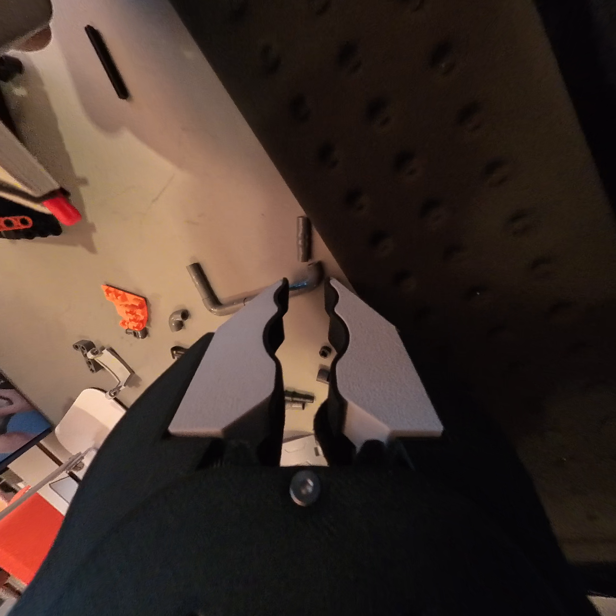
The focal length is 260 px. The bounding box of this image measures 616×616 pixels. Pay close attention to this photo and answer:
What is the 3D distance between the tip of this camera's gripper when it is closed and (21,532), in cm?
149.9

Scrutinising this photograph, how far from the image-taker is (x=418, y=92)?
0.309 feet

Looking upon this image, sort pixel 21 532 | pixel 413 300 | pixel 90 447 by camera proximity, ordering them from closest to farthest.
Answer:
pixel 413 300
pixel 90 447
pixel 21 532

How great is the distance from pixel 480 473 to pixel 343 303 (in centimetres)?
7.0

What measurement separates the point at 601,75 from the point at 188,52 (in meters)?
0.166

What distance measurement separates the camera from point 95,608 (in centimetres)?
3.7

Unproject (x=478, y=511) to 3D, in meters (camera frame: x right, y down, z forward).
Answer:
(0.031, 0.037, 0.047)

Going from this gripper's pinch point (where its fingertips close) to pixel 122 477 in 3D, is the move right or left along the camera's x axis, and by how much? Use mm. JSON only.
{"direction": "left", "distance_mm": 39}

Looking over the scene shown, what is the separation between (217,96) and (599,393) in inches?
9.07

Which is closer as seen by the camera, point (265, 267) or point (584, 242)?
point (584, 242)

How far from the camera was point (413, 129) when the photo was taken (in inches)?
3.89

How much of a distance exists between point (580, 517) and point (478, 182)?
0.197 m

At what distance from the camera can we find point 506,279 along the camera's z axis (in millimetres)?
110

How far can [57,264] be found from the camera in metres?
0.209

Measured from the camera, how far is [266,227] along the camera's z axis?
0.151m

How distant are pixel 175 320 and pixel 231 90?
0.147 metres

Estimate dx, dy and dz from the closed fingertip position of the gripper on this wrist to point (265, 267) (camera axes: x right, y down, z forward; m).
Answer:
(-0.026, -0.010, 0.010)

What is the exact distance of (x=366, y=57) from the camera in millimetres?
94

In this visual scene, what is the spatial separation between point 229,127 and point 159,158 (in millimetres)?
49

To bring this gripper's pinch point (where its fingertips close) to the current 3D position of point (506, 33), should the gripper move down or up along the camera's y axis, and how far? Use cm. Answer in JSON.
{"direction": "up", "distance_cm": 7.3}

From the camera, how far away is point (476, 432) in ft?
0.204

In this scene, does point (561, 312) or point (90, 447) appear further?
point (90, 447)

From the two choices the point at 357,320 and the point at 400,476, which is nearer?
the point at 400,476

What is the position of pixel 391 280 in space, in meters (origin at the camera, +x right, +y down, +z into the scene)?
(0.041, -0.013, 0.125)

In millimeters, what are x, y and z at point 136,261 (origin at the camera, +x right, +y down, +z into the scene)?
(-124, -33, 187)

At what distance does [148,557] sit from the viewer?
41 millimetres

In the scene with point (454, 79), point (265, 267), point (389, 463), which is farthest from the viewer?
point (265, 267)
